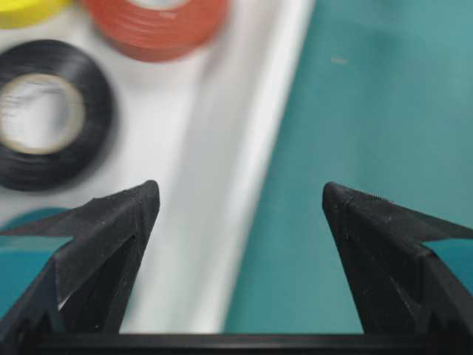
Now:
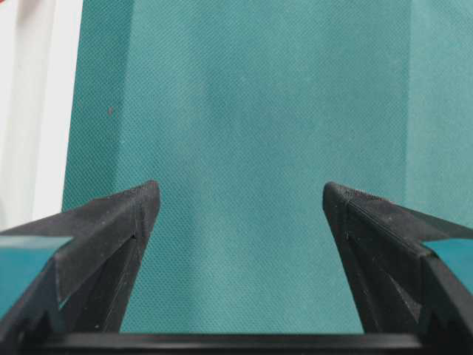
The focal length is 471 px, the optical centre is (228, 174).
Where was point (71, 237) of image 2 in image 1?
on the gripper
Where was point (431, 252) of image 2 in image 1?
on the gripper
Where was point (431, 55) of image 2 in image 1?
out of view
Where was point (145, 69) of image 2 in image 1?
[304, 143]
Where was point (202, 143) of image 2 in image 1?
hidden
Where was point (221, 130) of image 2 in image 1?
hidden
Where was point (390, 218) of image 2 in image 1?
on the gripper
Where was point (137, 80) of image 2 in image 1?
[294, 152]
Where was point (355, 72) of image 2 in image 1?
out of view
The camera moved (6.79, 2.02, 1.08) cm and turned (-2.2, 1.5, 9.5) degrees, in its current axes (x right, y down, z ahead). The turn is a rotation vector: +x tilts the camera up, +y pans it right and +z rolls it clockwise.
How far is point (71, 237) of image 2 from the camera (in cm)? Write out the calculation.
Match in image 1: it moves with the camera, so can't triangulate
Depth by eye ≈ 10.6 cm
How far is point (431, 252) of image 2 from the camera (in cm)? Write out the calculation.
Match in image 1: it moves with the camera, so can't triangulate
Depth by eye ≈ 9.4 cm
